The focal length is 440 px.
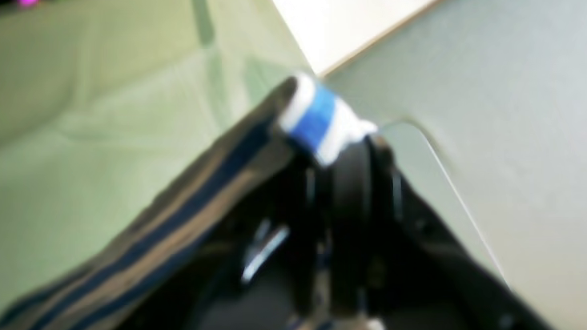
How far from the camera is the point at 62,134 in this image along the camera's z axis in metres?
0.375

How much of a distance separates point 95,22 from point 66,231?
200mm

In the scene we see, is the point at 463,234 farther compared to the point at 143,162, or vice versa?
the point at 463,234

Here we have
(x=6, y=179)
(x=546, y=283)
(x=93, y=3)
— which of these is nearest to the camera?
(x=6, y=179)

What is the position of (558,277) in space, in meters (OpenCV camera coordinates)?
(0.346, 0.147, 0.531)

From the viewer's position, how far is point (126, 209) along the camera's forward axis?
38.6 centimetres

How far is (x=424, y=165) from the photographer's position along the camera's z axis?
565mm

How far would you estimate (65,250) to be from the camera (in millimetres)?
345

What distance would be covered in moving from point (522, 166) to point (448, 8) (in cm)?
20.2

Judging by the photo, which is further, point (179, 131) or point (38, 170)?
point (179, 131)

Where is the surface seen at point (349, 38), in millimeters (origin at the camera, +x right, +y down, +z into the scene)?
(94, -206, 720)

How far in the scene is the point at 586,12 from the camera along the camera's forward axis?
398mm

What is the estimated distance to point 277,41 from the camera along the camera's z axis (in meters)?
0.591

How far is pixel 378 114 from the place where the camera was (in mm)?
569

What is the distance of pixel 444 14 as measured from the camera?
46.8cm

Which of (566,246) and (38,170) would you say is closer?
(38,170)

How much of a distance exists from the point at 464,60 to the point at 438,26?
0.047 m

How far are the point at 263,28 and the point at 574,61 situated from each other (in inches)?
14.42

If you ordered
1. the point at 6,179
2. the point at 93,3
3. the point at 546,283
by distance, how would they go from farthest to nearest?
1. the point at 546,283
2. the point at 93,3
3. the point at 6,179

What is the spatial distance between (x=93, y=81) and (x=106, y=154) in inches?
2.71

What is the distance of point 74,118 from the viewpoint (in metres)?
0.385

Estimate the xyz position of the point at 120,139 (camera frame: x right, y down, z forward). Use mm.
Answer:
(-153, -22, 405)

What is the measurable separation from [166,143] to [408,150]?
0.306 meters
